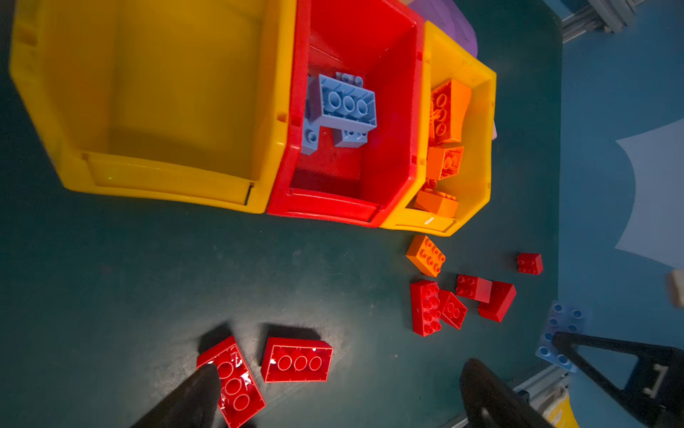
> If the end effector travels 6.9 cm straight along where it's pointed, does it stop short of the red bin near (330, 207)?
yes
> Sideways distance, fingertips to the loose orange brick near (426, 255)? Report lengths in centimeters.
11.7 cm right
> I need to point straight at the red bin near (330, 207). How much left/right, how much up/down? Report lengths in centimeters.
0.4 cm left and 0.7 cm up
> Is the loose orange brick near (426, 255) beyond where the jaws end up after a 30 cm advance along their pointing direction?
no
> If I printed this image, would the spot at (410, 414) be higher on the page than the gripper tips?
no
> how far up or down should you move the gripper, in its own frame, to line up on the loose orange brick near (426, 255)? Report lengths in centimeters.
7.6 cm down
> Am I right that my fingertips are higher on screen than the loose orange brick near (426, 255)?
no
